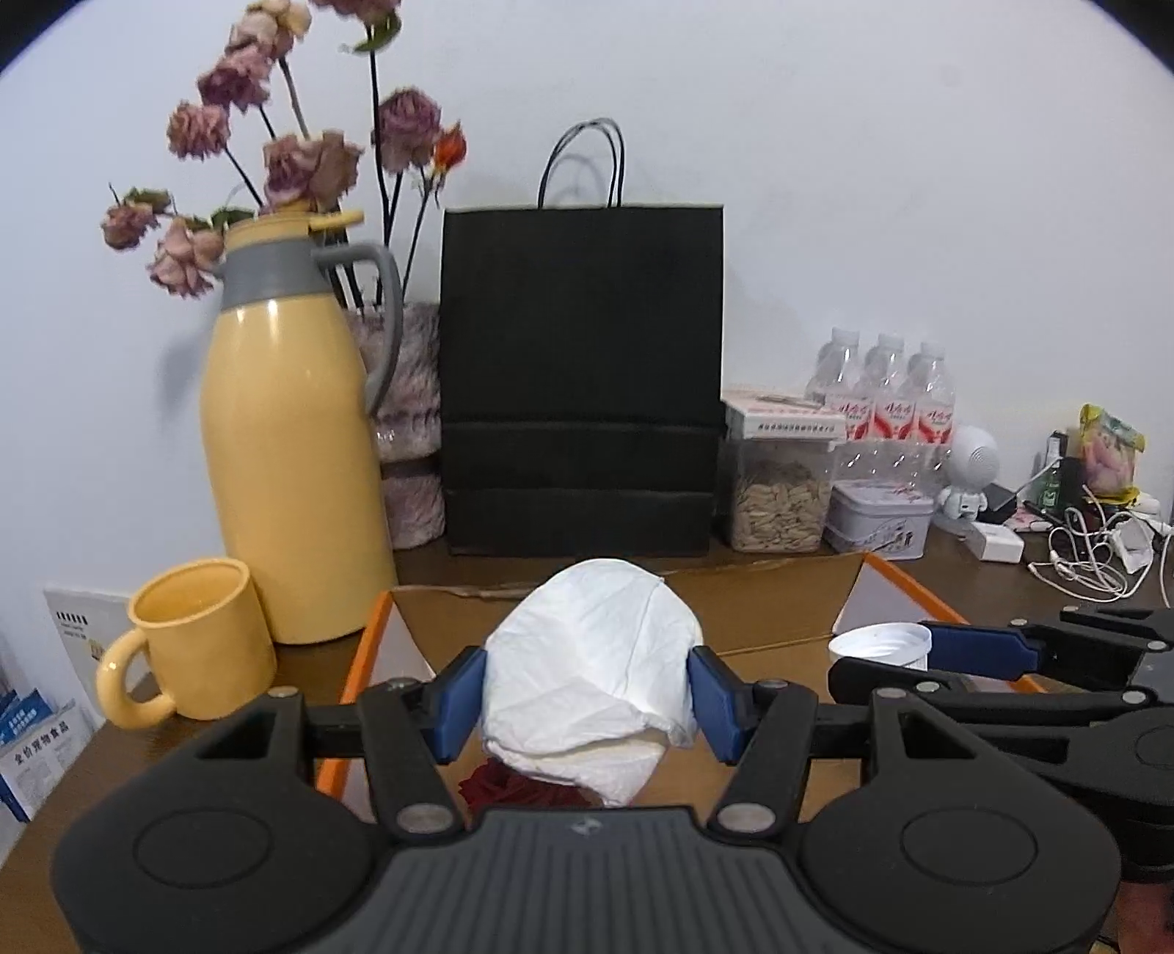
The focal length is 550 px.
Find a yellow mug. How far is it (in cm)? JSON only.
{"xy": [195, 639], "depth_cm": 26.4}
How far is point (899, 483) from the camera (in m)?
0.56
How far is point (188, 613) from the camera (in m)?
0.31
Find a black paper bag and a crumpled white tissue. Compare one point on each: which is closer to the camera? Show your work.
Black paper bag: pixel (580, 375), depth ≈ 45.2 cm
Crumpled white tissue: pixel (595, 661), depth ≈ 13.1 cm
Compare the depths: 13.1 < 45.2
Answer: crumpled white tissue
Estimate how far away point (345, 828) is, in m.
0.05
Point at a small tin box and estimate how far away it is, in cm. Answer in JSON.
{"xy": [877, 518], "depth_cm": 48.7}
